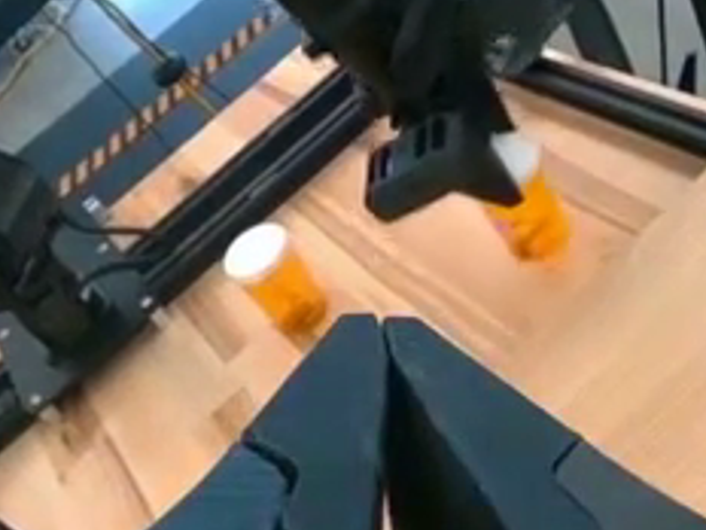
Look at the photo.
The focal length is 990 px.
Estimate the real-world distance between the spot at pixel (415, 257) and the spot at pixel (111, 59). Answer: 257.7 cm
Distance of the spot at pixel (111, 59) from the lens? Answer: 302.8 cm
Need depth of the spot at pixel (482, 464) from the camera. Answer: 7.3 cm
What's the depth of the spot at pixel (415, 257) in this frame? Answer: 66.3 cm
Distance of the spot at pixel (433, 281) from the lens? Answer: 63.9 cm
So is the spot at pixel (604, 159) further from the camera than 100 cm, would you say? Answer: no
